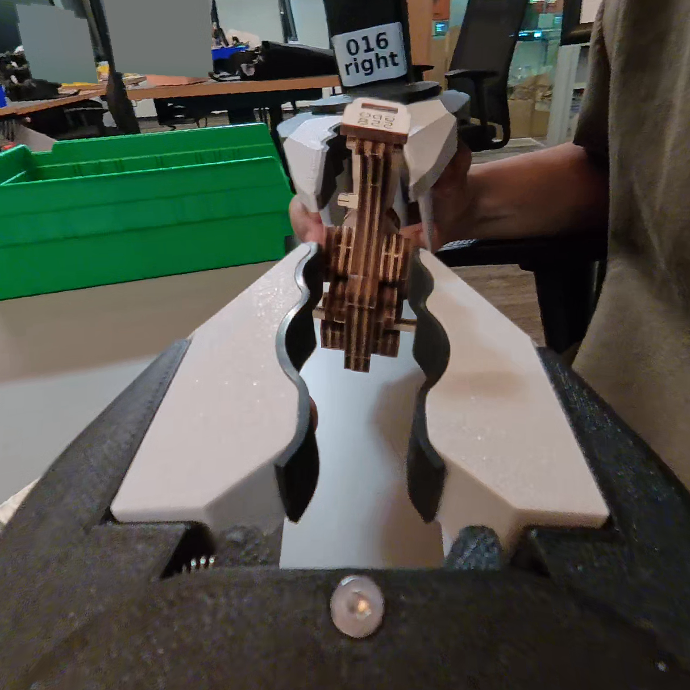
The range from the camera to the spot at x=551, y=13 is 371.3 cm.
Of the spot at x=521, y=41 and the spot at x=241, y=495, the one with the larger depth is the spot at x=521, y=41.
Comparing the spot at x=16, y=381 with the spot at x=678, y=422, the nearer to the camera is the spot at x=678, y=422.
Seen from the camera, the spot at x=520, y=310 lies at a depth of 164.1 cm.
The distance from the camera to the spot at x=484, y=644 is 5.1 cm.
